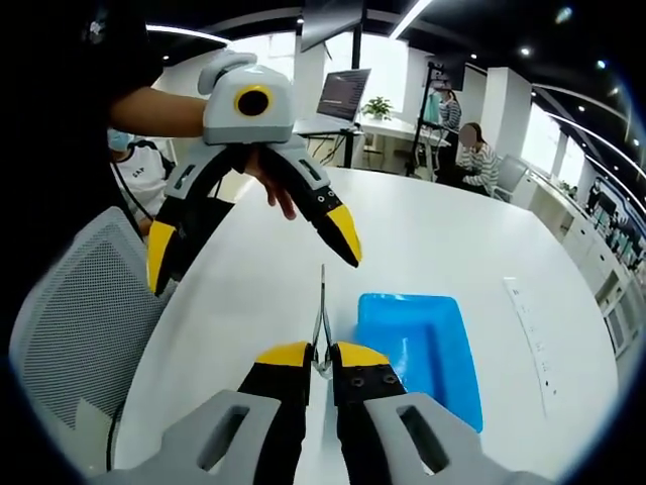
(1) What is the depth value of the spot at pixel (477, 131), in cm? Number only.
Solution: 134.3
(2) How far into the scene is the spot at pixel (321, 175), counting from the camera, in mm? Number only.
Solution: 179
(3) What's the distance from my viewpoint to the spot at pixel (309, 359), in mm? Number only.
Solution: 90
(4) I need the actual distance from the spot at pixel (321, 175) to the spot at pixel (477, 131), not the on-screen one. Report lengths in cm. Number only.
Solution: 206.0
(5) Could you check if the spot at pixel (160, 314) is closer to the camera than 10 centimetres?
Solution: No.
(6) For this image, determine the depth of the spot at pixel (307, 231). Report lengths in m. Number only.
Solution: 0.387
